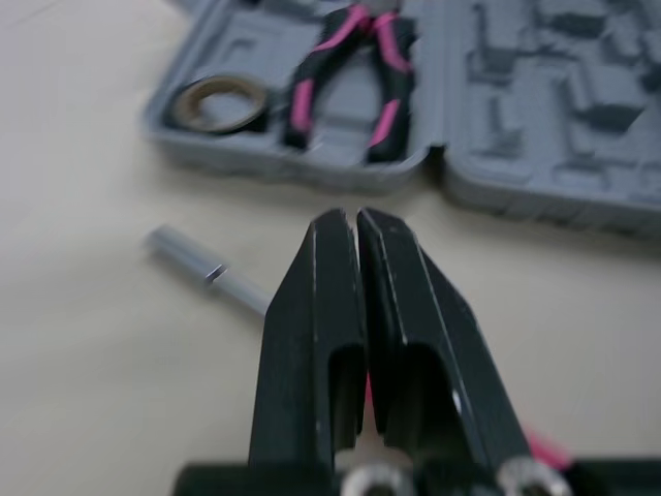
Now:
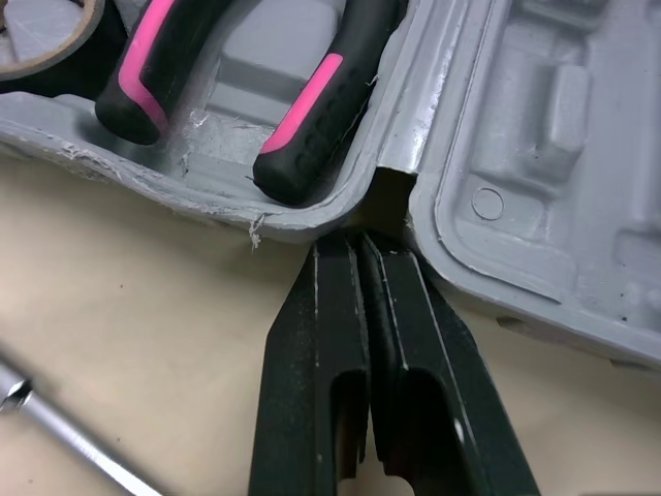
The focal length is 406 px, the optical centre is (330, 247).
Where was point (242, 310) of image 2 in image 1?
hidden
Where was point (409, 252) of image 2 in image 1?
on the gripper
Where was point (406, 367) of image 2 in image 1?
on the gripper
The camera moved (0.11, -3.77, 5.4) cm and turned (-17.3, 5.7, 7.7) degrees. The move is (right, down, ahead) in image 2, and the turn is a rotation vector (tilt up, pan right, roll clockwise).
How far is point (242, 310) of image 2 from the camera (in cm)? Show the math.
Same point in image 1: hidden, so can't triangulate
Estimated depth ≈ 10.6 cm
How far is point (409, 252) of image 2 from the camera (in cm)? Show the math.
Same point in image 1: it moves with the camera, so can't triangulate
Estimated depth ≈ 7.4 cm
